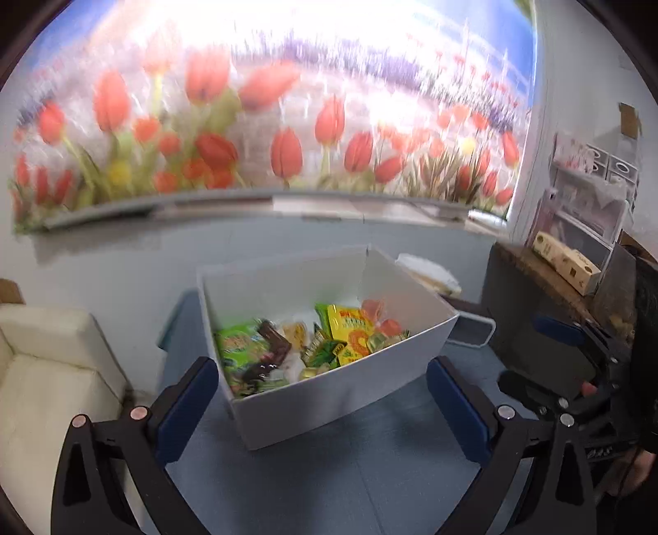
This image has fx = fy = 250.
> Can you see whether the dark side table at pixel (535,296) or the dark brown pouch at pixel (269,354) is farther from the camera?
dark side table
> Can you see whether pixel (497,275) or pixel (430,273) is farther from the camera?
pixel (497,275)
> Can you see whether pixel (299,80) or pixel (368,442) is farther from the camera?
pixel (299,80)
